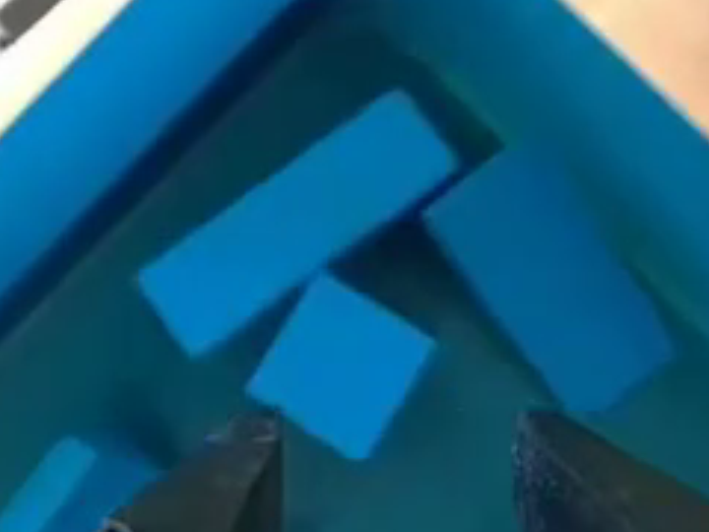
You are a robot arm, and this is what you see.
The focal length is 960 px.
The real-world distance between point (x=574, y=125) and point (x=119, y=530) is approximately 15.5 cm.
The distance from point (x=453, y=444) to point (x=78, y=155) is 10.8 cm.
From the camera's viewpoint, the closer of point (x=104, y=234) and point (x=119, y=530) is point (x=119, y=530).
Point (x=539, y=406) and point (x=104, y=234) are 11.3 cm apart.
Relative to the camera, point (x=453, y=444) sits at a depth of 22.8 cm.
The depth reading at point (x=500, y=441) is 22.7 cm.
